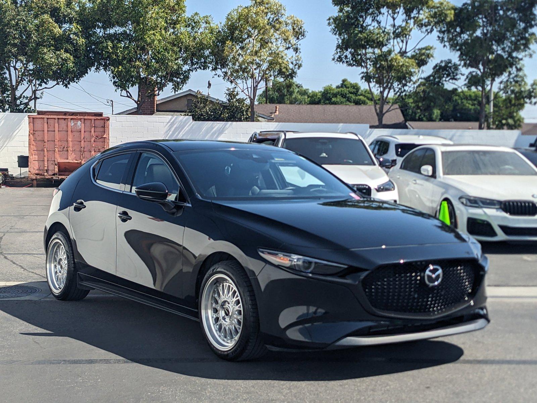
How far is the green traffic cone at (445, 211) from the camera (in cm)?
1028.1
